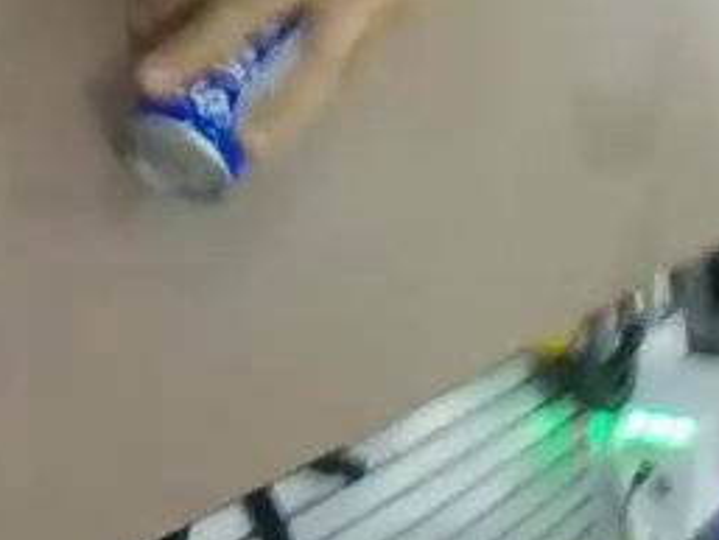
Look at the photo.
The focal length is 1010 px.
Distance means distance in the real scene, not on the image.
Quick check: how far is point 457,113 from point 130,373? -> 27.9 centimeters.
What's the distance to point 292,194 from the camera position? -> 49.1 centimeters.
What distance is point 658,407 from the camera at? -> 93.7 centimeters.
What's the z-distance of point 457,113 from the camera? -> 59.5 centimeters.
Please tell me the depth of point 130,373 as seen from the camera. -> 40.3 centimeters.
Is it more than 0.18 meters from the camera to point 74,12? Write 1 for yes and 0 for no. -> 1
